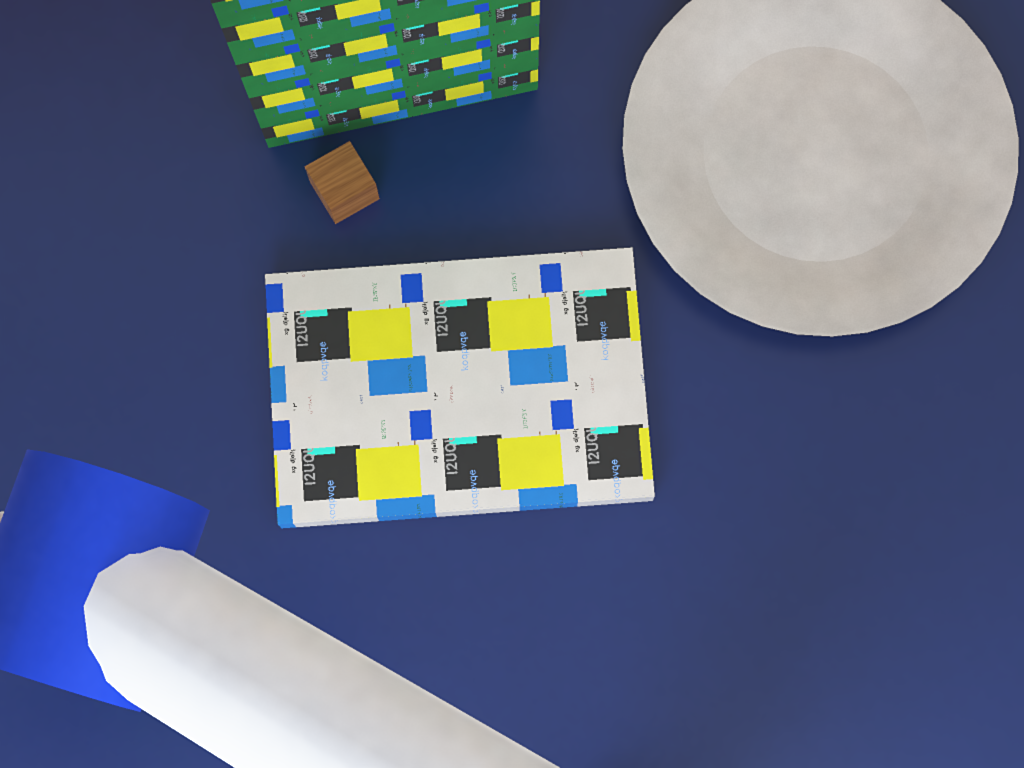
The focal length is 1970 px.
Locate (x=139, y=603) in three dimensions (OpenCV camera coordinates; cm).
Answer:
(-16.2, 9.5, 85.4)

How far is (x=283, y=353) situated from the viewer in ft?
4.254

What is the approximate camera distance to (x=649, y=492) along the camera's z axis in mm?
1277

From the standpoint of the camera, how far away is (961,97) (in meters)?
1.338

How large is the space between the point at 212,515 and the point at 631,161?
0.365 m

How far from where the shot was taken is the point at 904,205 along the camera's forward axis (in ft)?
4.372

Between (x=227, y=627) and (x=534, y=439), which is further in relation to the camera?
(x=534, y=439)

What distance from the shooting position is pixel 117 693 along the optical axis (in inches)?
34.39

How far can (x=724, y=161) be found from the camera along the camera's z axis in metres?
1.339

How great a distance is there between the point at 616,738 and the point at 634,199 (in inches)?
13.97

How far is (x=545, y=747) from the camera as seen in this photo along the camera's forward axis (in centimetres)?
126.5

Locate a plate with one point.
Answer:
(821, 157)

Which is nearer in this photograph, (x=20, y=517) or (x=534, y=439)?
(x=20, y=517)

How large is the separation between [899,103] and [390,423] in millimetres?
412

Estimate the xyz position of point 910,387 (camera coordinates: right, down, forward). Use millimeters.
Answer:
(266, 2, 1311)

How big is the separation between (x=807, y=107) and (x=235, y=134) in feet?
1.287

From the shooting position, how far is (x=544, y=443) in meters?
1.284

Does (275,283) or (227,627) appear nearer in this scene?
(227,627)
